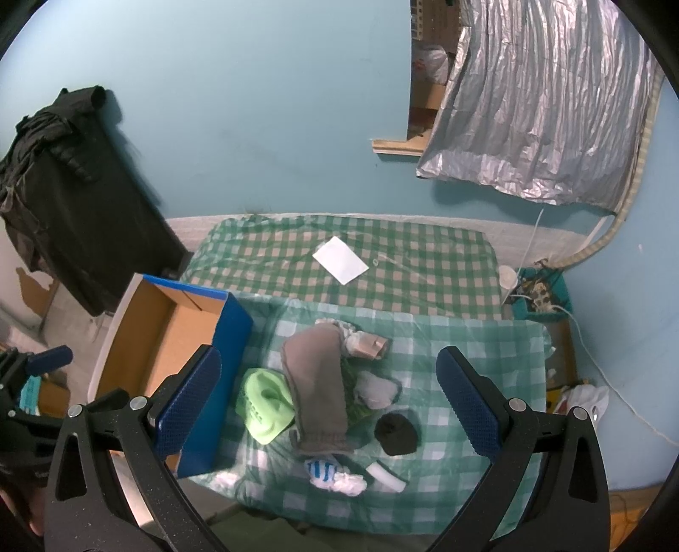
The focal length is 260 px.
Q1. Hmm, which would you say is smaller in real life, the white card or the grey sock @ (376, 389)?
1. the grey sock
2. the white card
A1. 1

Q2. The grey sock @ (376, 389) is the goal; which way does the white card move relative to the camera: farther or closer?
1. farther
2. closer
A2. 2

Q3. When the white card is the comparison point, does the lime-green cloth @ (263, 401) sit closer to the camera or farther from it?
1. closer
2. farther
A3. 1

Q4. Up or down: where is the white card in the image relative to the grey sock @ (376, 389)?
1. down
2. up
A4. 2

Q5. I need the black rolled sock @ (397, 433) at the lime-green cloth @ (263, 401). Do I move it left or right in the picture?
1. left
2. right
A5. 1

